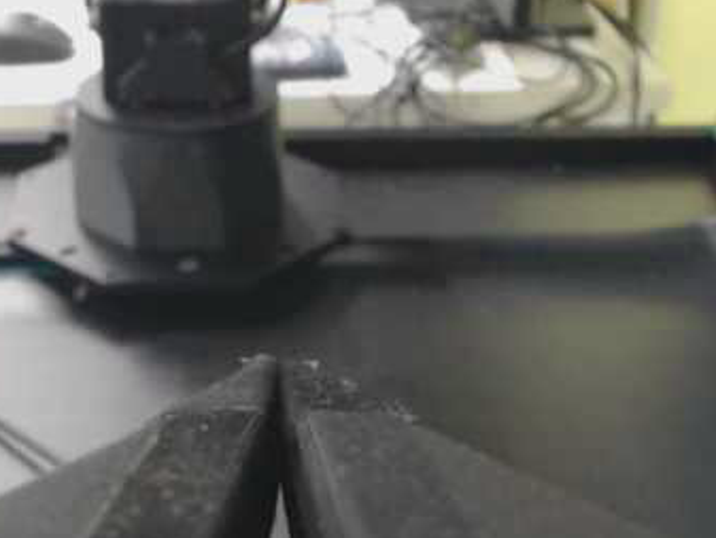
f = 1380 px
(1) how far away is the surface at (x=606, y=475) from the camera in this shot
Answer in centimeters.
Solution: about 63.6 centimeters
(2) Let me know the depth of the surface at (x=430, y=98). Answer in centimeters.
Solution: about 109.4 centimeters
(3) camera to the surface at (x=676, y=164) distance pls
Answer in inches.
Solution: about 37.8 inches
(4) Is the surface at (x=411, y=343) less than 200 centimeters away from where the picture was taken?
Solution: yes
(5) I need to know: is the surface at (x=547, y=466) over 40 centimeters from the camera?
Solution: yes
